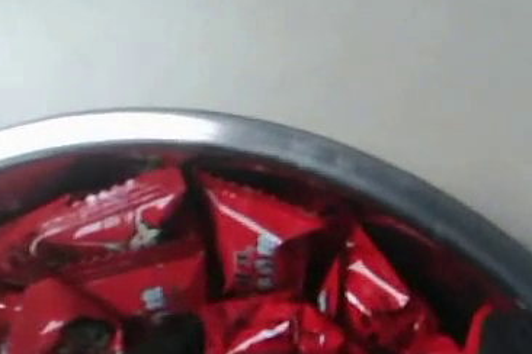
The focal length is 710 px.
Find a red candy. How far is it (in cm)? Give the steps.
Pixel: (124, 218)
Opposite edges: (57, 200), (75, 261)
Size in pixels = √((75 - 57)² + (261 - 200)²) = 64 px
True size ≈ 1.4 cm
Depth = focal length · true size / size in pixels = 710 · 1.4 / 64 = 15.5 cm
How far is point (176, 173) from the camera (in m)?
0.146
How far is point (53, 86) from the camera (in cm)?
19.3
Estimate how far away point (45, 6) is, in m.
0.198
